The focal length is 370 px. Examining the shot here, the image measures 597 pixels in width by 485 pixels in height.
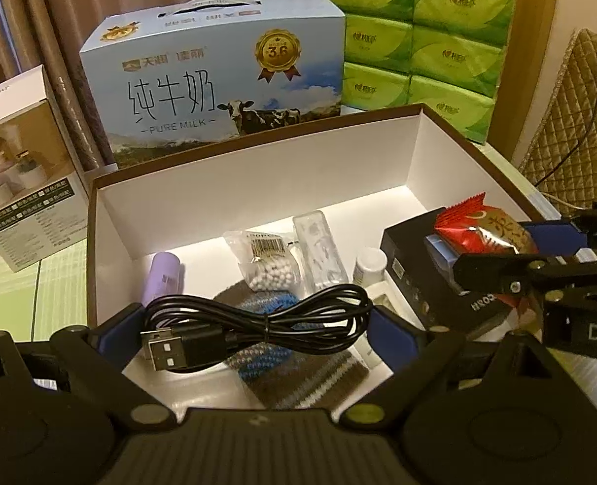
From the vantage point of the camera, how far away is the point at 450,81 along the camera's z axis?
0.46m

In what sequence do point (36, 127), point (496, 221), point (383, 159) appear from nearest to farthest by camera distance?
point (496, 221) < point (36, 127) < point (383, 159)

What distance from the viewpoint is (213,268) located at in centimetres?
36.6

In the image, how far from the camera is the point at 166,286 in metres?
0.32

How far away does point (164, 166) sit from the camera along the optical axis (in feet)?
0.99

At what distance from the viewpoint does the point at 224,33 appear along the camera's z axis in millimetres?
309

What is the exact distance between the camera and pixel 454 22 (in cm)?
38.5

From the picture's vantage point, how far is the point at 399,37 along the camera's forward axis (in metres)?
0.44

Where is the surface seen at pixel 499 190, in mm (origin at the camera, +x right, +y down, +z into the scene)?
(184, -44, 297)

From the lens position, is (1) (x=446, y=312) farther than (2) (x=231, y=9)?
No

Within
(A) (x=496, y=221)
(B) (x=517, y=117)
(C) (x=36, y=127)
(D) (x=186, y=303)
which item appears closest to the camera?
(D) (x=186, y=303)

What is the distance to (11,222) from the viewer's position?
306 millimetres

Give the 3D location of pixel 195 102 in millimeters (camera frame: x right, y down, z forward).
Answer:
(-107, -148, 359)

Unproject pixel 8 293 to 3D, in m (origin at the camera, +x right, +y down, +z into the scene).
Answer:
(-0.335, 0.066, 0.328)

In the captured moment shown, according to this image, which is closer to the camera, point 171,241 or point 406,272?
point 406,272

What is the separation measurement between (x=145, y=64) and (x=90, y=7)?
37.04 inches

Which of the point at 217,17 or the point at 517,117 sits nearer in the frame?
the point at 217,17

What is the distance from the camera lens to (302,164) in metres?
0.36

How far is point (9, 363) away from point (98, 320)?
0.16m

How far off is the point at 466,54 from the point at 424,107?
0.15m

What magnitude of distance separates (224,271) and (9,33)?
1.14 m

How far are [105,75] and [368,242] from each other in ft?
1.08

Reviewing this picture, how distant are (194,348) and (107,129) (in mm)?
332
